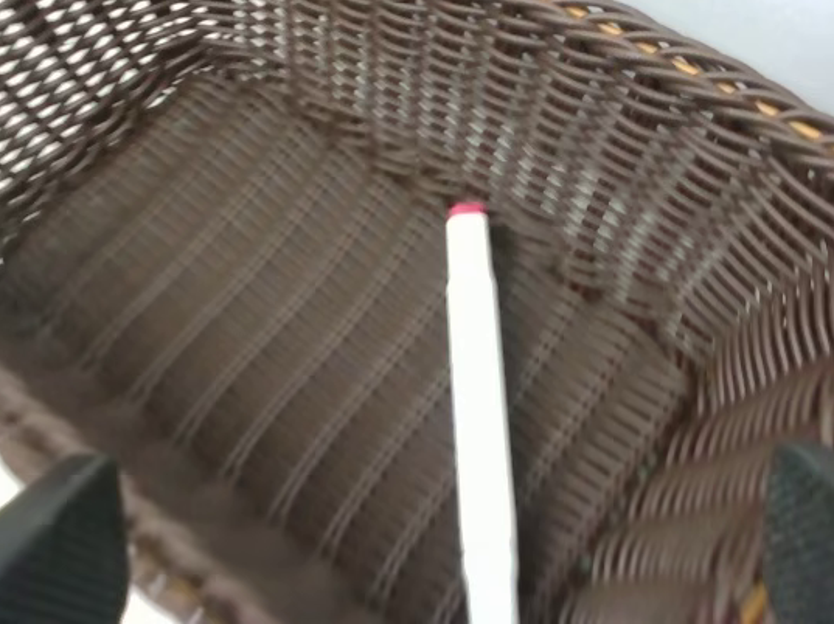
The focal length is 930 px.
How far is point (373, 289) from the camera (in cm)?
32.2
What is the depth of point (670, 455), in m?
0.285
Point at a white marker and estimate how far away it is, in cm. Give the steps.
Pixel: (480, 409)
Endpoints: (452, 415), (506, 412)
Size in the image = sqrt((506 - 452)**2 + (415 - 412)**2) = 54 px
Actual size ~ 1.7 cm
Distance = focal length * actual size / size in the image = 930 * 1.7 / 54 = 29.3 cm
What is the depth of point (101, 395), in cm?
30.2
